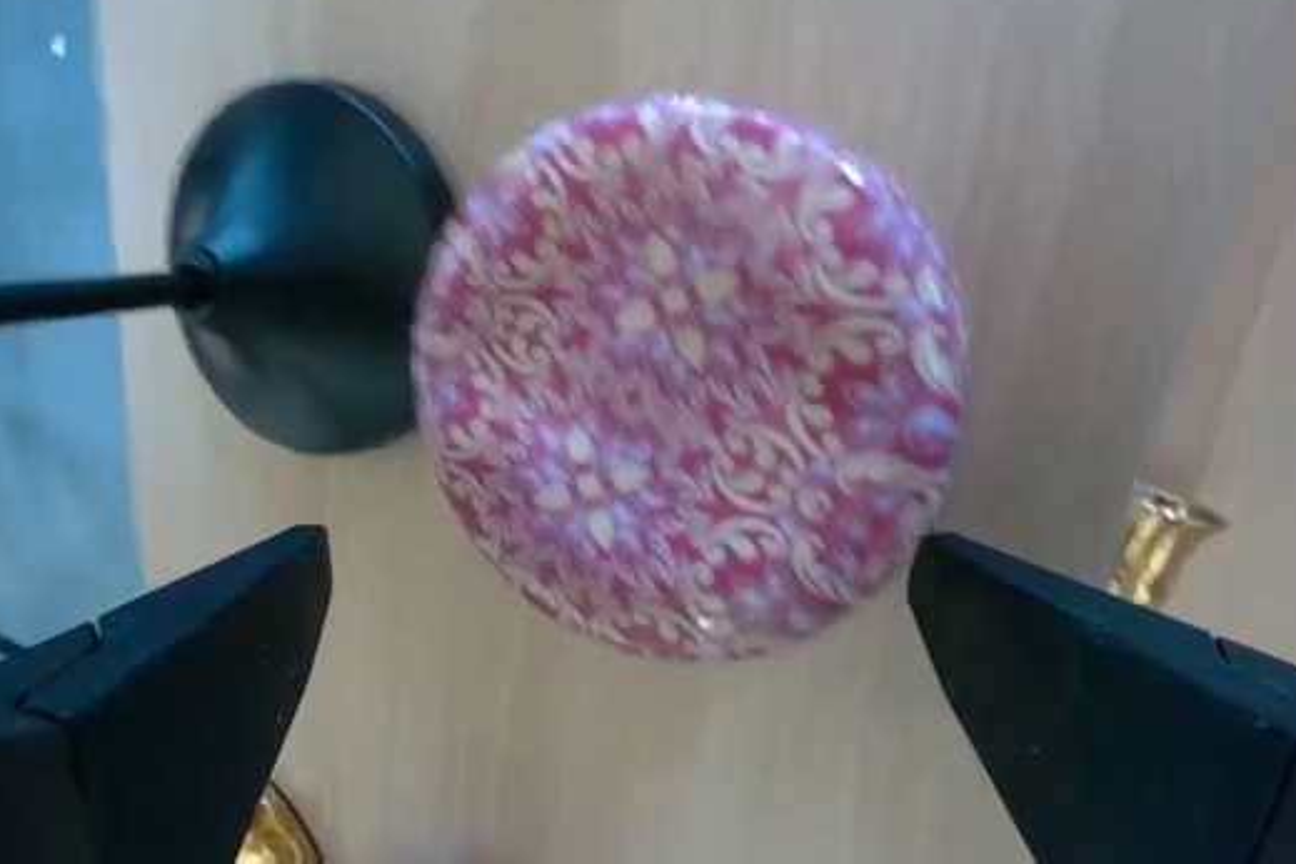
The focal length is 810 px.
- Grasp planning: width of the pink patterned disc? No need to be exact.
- Around 6 cm across.
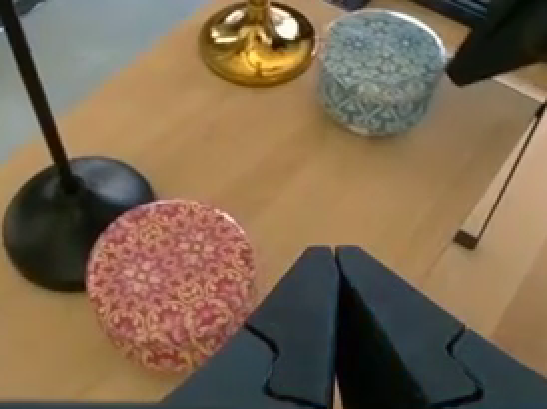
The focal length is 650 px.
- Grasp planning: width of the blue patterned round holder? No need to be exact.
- Around 5 cm across.
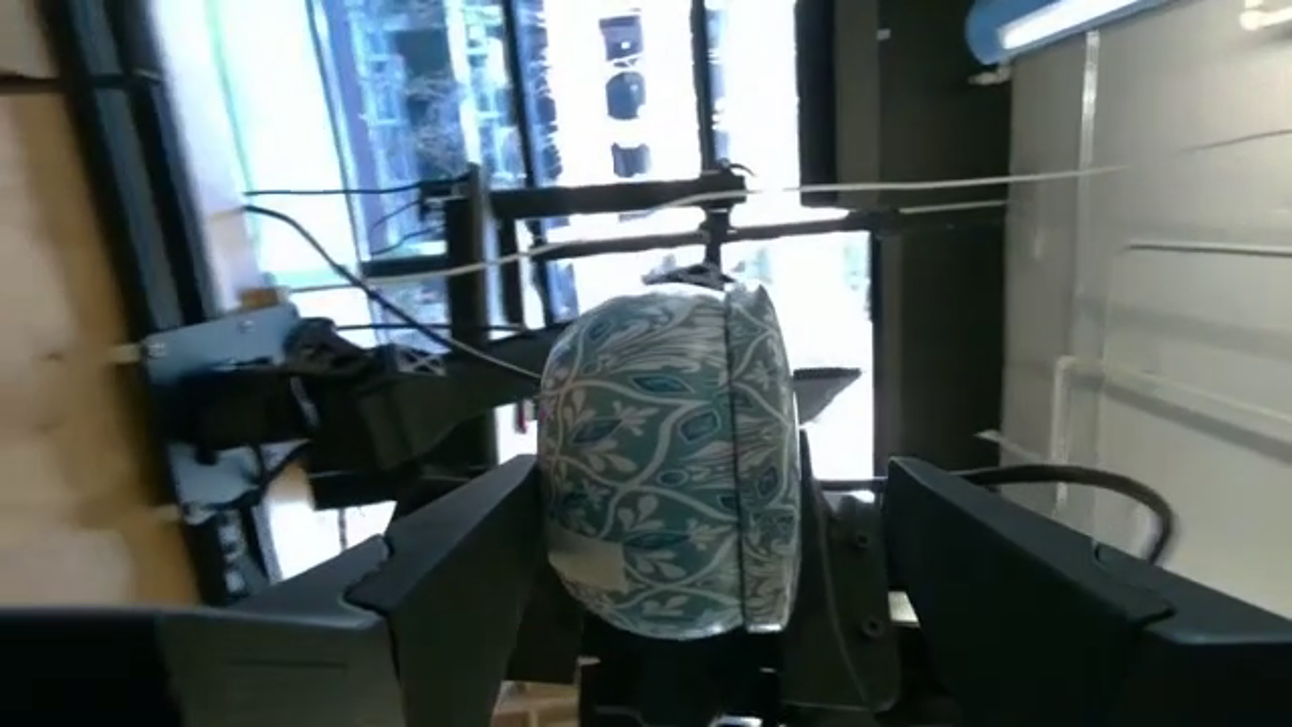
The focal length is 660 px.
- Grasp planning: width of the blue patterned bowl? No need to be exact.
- Around 4 cm across.
